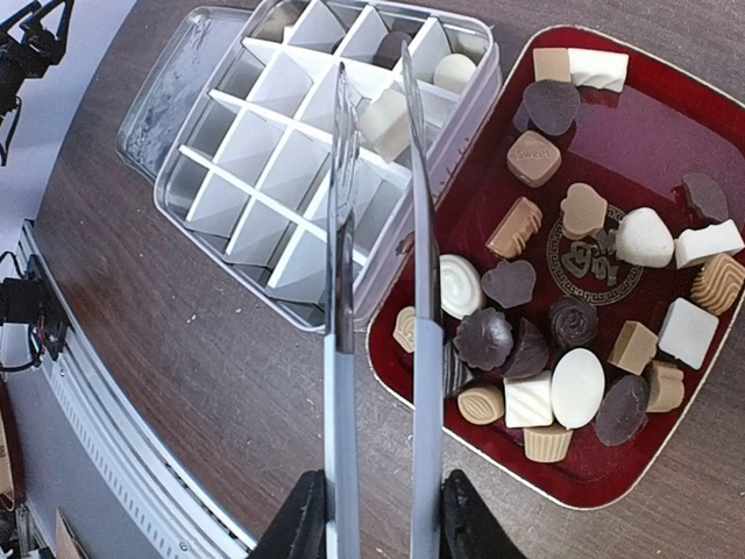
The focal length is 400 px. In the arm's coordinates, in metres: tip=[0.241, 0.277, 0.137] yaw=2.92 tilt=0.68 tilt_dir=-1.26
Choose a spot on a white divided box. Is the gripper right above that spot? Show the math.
White divided box: at (270, 247)
Where the gripper would land: (384, 488)
Error right in the picture ≈ -0.111 m
Error up in the picture ≈ 0.096 m
Picture right, in the arm's axes = (cos(yaw), sin(yaw)) = (cos(2.92), sin(2.92)) = (-0.976, 0.220)
Picture up, in the arm's axes = (-sin(yaw), cos(yaw)) = (-0.220, -0.976)
Move = error right × picture right + error up × picture up = -0.111 × (-0.976, 0.220) + 0.096 × (-0.220, -0.976) = (0.087, -0.118) m
Goal = tip + move = (0.241, 0.277) + (0.087, -0.118) = (0.328, 0.159) m
Distance to move = √(0.087² + (-0.118)²) = 0.147 m
Lined up (within 0.02 m)? 0.147 ≥ 0.02, so no
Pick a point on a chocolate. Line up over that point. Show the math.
Chocolate: at (622, 414)
Where the gripper would land: (384, 488)
Error right in the picture ≈ 0.080 m
Error up in the picture ≈ -0.003 m
Picture right, in the arm's axes = (cos(yaw), sin(yaw)) = (cos(2.92), sin(2.92)) = (-0.976, 0.220)
Picture up, in the arm's axes = (-sin(yaw), cos(yaw)) = (-0.220, -0.976)
Move = error right × picture right + error up × picture up = 0.080 × (-0.976, 0.220) + (-0.003) × (-0.220, -0.976) = (-0.077, 0.021) m
Goal = tip + move = (0.241, 0.277) + (-0.077, 0.021) = (0.164, 0.298) m
Distance to move = √((-0.077)² + 0.021²) = 0.080 m
Lined up before the move (within 0.02 m)? 0.080 ≥ 0.02, so no
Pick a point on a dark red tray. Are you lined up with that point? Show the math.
Dark red tray: at (671, 127)
Where the gripper would land: (384, 488)
Error right in the picture ≈ 0.134 m
Error up in the picture ≈ 0.149 m
Picture right, in the arm's axes = (cos(yaw), sin(yaw)) = (cos(2.92), sin(2.92)) = (-0.976, 0.220)
Picture up, in the arm's axes = (-sin(yaw), cos(yaw)) = (-0.220, -0.976)
Move = error right × picture right + error up × picture up = 0.134 × (-0.976, 0.220) + 0.149 × (-0.220, -0.976) = (-0.164, -0.116) m
Goal = tip + move = (0.241, 0.277) + (-0.164, -0.116) = (0.077, 0.161) m
Distance to move = √((-0.164)² + (-0.116)²) = 0.201 m
Lined up (within 0.02 m)? 0.201 ≥ 0.02, so no
